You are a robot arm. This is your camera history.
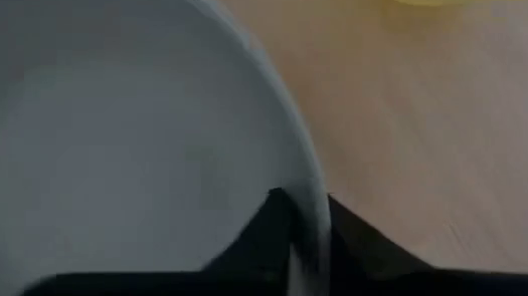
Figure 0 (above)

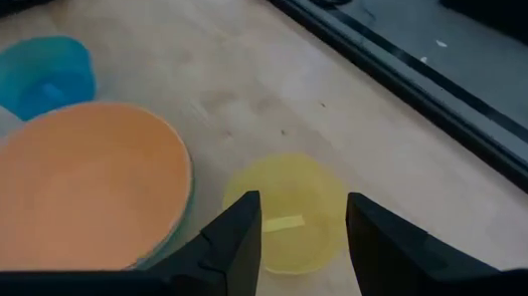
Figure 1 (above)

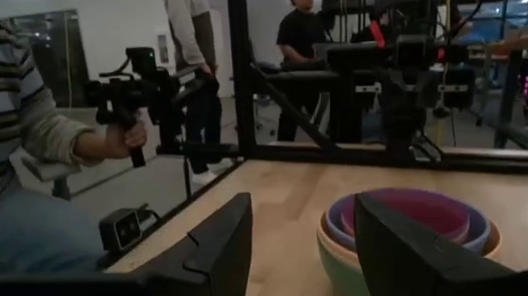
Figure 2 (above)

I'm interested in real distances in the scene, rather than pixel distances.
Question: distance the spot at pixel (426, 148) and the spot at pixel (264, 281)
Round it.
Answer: 51 centimetres

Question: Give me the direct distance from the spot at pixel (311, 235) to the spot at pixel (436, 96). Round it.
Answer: 30 centimetres

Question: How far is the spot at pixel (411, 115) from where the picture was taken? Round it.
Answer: 67 centimetres

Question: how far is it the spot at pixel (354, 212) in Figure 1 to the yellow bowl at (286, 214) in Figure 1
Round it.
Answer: 26 centimetres

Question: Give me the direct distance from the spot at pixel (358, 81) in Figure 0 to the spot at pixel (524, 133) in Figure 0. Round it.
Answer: 8 centimetres

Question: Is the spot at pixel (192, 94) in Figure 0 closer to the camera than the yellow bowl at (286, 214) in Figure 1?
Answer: Yes

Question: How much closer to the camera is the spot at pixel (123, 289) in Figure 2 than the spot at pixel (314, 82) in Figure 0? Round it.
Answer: 10 centimetres

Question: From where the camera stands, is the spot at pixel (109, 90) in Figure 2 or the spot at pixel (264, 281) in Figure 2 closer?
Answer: The spot at pixel (264, 281) in Figure 2

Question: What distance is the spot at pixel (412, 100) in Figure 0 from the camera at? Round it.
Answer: 14 centimetres

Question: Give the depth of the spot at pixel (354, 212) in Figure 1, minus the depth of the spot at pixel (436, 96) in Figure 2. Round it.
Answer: -43 centimetres

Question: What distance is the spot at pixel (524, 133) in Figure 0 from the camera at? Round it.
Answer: 14 centimetres

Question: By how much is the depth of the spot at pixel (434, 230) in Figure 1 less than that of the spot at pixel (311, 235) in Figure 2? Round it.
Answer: 12 centimetres

